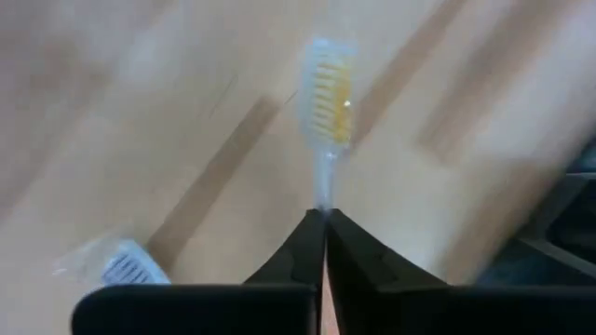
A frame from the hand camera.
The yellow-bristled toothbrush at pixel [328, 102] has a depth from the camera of 107 millimeters.
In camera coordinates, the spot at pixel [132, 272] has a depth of 109 millimeters.
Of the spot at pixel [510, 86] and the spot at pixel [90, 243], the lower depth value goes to the spot at pixel [90, 243].
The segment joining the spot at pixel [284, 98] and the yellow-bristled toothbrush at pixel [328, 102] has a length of 19 millimeters.
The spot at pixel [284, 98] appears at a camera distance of 116 millimeters.
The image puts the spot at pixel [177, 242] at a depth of 118 millimeters.
